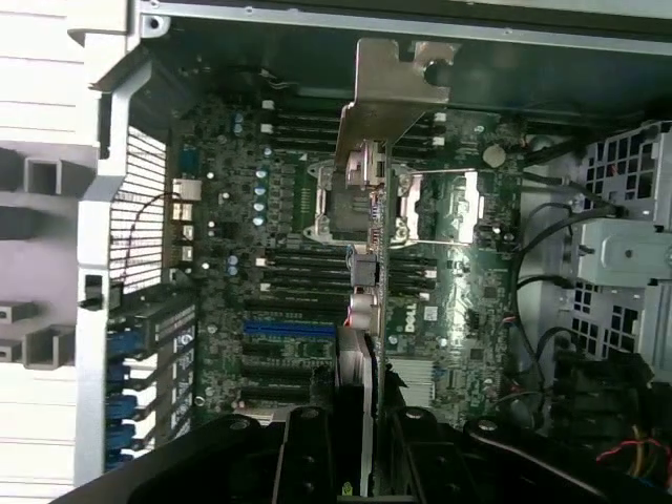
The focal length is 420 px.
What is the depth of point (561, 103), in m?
0.334
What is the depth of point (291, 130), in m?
0.363
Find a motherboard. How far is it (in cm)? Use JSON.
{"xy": [278, 221], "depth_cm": 36.9}
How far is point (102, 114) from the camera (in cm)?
23.1
